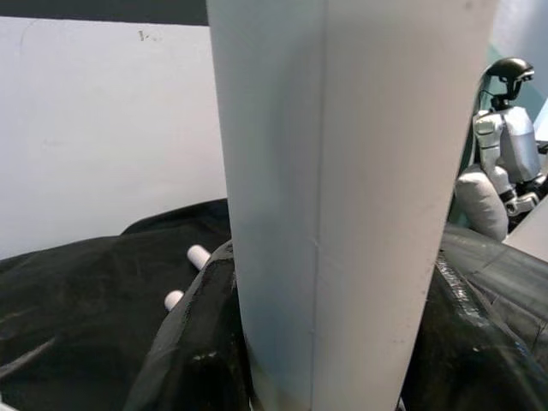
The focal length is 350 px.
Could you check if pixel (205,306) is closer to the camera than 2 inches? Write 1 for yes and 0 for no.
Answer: 0
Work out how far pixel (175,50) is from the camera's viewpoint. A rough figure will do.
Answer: 22 inches
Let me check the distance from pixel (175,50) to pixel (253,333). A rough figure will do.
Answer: 23 inches
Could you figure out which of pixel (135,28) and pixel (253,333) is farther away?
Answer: pixel (135,28)
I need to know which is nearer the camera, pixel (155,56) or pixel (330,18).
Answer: pixel (330,18)
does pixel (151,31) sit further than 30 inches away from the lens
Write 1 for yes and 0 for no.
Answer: 0
